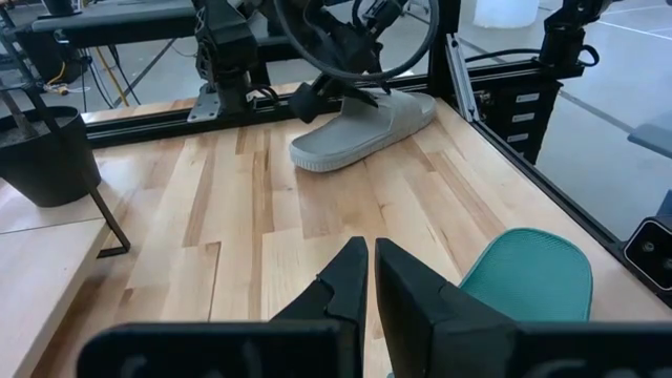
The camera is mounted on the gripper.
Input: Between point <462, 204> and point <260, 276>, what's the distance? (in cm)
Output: 23.2cm
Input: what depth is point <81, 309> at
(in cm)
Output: 30.6cm
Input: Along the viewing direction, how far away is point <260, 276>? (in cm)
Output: 32.5cm
